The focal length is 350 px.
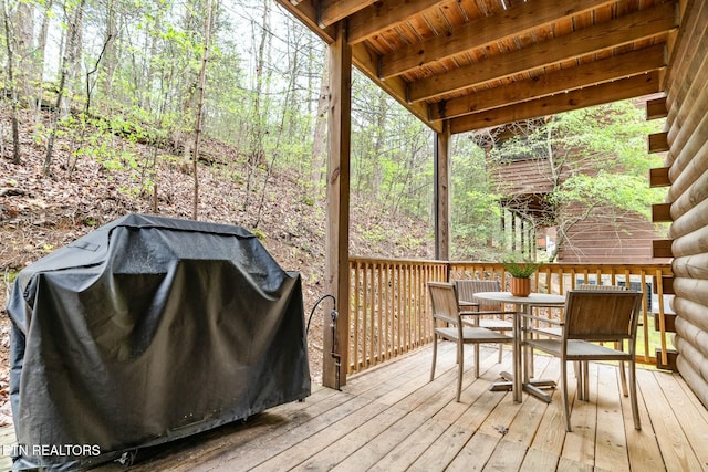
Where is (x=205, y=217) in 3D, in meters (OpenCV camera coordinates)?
(-1.97, -0.25, 4.59)

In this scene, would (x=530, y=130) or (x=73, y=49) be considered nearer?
(x=73, y=49)

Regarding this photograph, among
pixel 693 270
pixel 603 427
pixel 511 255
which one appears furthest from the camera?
pixel 511 255

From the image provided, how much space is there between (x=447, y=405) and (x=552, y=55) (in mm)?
3210

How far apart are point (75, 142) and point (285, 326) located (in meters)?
3.78

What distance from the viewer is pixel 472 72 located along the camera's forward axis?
367cm

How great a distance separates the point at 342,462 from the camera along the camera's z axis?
1712 millimetres

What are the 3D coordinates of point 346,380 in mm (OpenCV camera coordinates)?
(-61, 1220, 2918)

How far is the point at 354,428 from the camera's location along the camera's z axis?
208cm

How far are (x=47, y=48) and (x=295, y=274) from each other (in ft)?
14.0

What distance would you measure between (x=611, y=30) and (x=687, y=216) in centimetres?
168

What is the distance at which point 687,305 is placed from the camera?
2.76 metres

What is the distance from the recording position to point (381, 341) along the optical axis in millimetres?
3465

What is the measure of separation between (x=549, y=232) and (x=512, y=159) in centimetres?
208

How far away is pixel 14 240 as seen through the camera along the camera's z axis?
3127 mm

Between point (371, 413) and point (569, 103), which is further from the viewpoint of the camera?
point (569, 103)

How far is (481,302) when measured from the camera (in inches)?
138

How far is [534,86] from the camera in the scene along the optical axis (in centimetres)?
388

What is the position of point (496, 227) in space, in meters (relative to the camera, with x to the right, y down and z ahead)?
(3.29, -0.20, 8.02)

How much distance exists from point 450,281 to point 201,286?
11.7 ft

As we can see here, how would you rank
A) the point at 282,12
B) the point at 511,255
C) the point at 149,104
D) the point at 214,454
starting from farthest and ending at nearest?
the point at 511,255, the point at 282,12, the point at 149,104, the point at 214,454

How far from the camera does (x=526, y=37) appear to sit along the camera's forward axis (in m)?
3.24

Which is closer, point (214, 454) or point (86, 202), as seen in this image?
point (214, 454)
